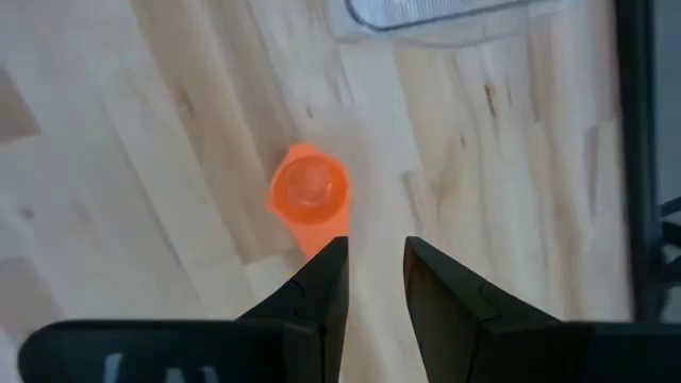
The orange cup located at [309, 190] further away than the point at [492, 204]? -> no
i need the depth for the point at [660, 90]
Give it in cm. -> 35 centimeters.
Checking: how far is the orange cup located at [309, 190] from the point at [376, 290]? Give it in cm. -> It's about 12 centimeters.
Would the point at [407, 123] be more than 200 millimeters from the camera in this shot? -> yes
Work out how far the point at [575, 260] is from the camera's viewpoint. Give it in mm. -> I'd estimate 387 millimeters.
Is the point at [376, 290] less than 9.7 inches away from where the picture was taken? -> no
